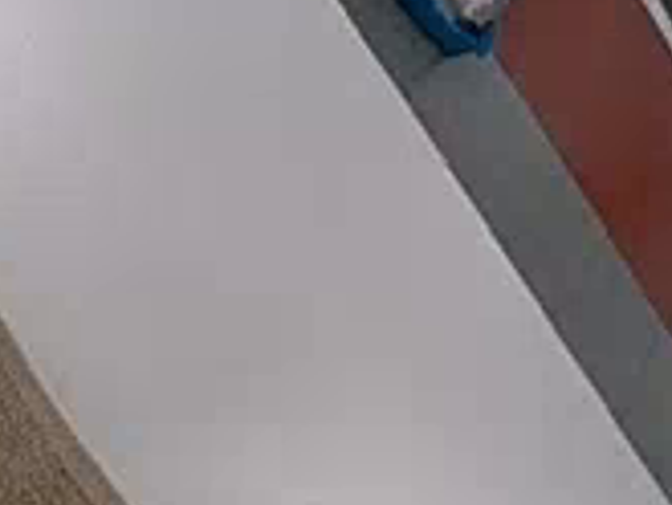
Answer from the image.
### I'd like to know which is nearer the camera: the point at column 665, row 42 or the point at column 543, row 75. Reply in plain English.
Pretty sure it's the point at column 543, row 75.

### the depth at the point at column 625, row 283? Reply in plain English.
That's 2.15 m.

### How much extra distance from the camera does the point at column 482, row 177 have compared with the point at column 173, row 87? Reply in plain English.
About 1.59 m.

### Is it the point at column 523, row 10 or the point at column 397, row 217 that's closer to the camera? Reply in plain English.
Looks like the point at column 397, row 217.

